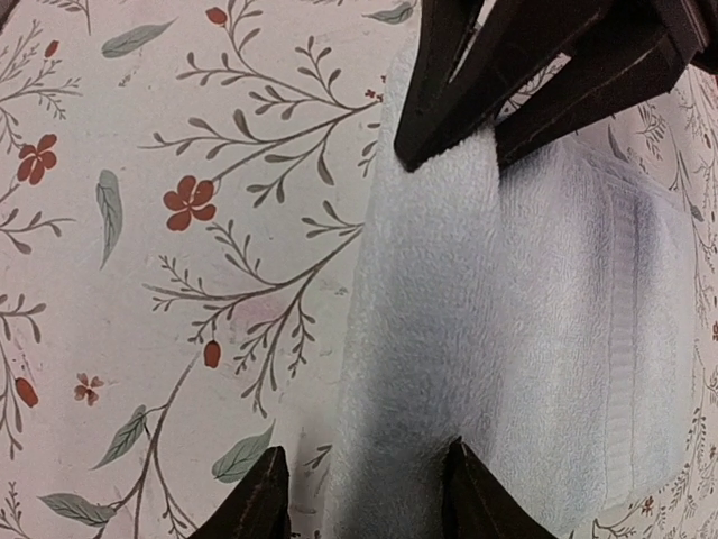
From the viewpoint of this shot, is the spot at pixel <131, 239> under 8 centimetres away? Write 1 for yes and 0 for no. 0
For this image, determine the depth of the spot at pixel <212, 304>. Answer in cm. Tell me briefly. Looks like 11 centimetres.
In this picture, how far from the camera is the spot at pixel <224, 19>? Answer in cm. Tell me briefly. Depth: 12 centimetres.
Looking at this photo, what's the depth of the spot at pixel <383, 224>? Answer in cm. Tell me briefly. 11 centimetres or so.
